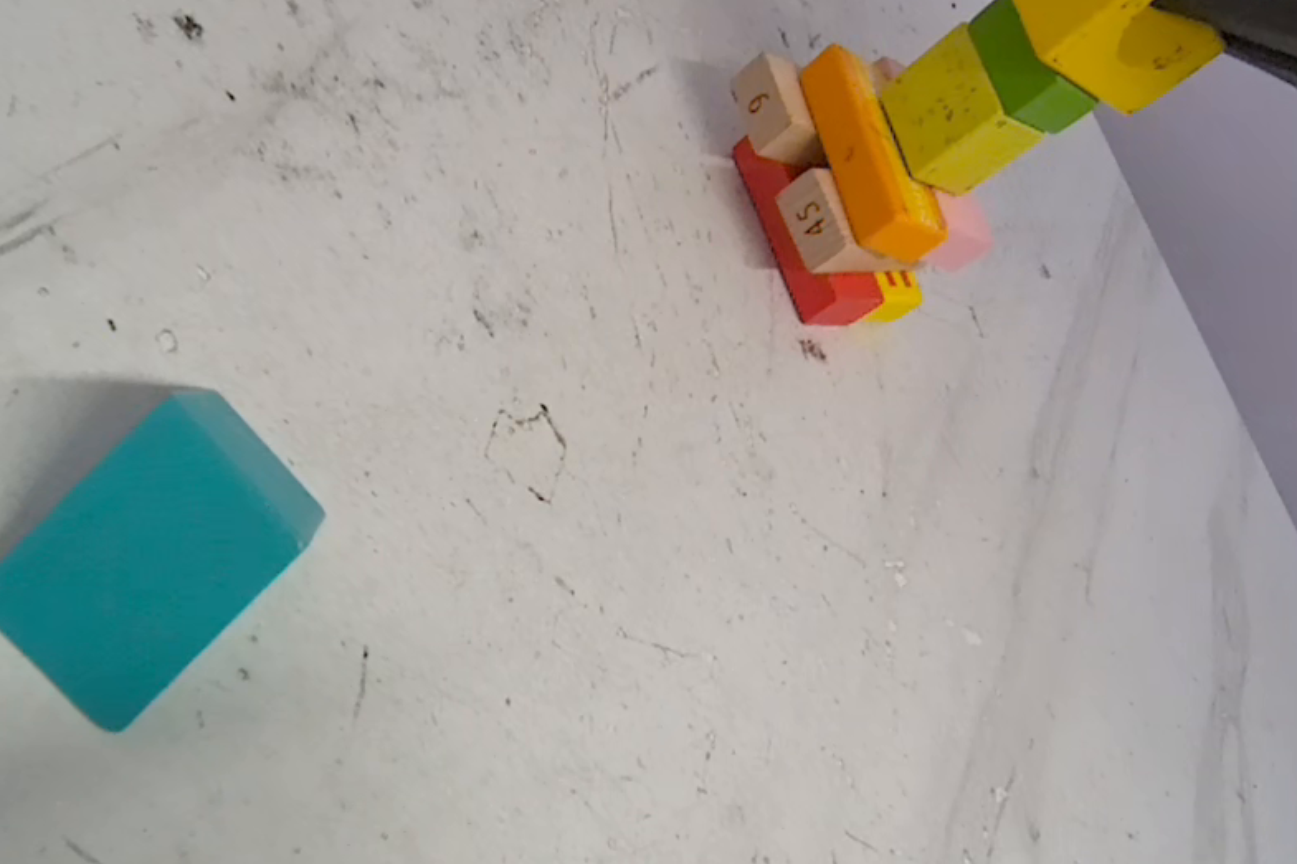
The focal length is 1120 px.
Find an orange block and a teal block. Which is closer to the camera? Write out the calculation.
Orange block: at (899, 228), depth ≈ 32.1 cm
Teal block: at (182, 524), depth ≈ 16.6 cm
Comparison: 16.6 < 32.1
Answer: teal block
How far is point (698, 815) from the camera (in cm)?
24.6
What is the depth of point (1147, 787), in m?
0.392
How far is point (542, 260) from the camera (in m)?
0.279
